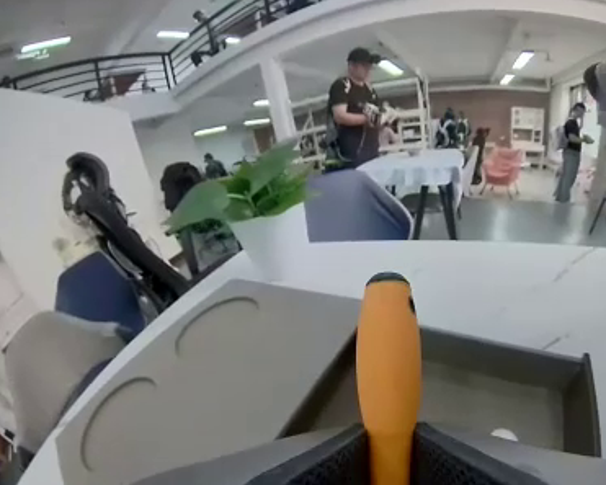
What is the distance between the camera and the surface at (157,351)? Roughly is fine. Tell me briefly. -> Estimated at 21 centimeters.
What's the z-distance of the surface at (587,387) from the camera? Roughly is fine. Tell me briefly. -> It's roughly 6 centimeters from the lens.
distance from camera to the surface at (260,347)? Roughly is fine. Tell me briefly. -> It's about 17 centimeters away.
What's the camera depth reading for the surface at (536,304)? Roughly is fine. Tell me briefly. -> Roughly 16 centimeters.
